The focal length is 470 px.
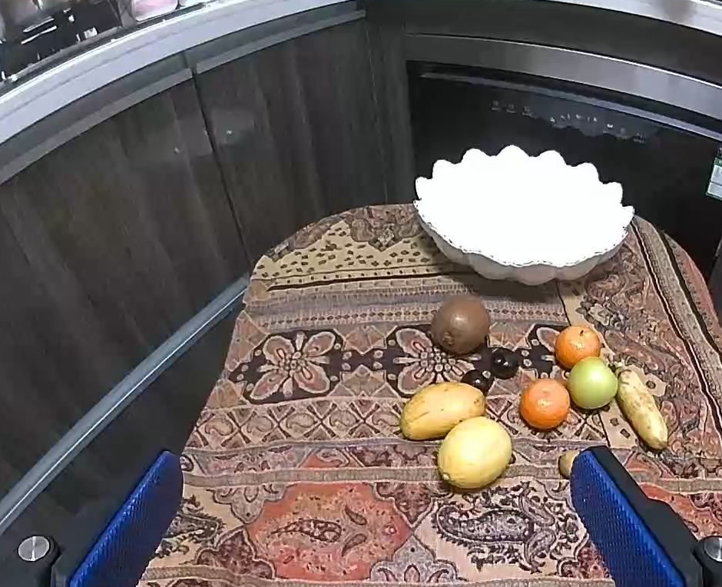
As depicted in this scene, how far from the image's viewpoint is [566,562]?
0.295m

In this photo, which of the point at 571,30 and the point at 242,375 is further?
the point at 571,30

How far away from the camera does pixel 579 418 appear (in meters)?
0.398

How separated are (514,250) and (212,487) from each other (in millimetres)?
451

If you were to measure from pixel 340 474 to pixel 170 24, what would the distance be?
50.7cm

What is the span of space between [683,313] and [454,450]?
0.348 metres

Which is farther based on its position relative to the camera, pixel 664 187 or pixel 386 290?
pixel 664 187

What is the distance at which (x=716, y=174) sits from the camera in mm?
546

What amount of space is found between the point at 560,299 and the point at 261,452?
372mm

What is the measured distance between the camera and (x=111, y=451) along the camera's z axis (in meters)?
0.574

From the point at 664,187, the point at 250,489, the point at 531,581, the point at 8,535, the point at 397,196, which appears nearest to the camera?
the point at 531,581

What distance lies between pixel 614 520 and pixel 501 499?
30.0cm

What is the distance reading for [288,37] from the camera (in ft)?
2.000

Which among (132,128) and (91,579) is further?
(132,128)

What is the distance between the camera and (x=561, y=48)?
59.6 centimetres

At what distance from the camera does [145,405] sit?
0.610 m

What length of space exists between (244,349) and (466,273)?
0.928 ft

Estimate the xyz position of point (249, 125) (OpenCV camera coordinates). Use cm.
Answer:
(-15.6, -23.5, 61.9)

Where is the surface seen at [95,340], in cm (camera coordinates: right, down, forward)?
(-33.1, 5.5, 52.1)

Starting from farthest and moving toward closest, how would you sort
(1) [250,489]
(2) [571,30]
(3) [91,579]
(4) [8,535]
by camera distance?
(2) [571,30] → (4) [8,535] → (1) [250,489] → (3) [91,579]

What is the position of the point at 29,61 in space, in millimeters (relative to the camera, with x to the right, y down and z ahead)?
(-504, -357, 523)

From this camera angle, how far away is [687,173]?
58.0cm

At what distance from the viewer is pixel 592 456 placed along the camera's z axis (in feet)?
0.324
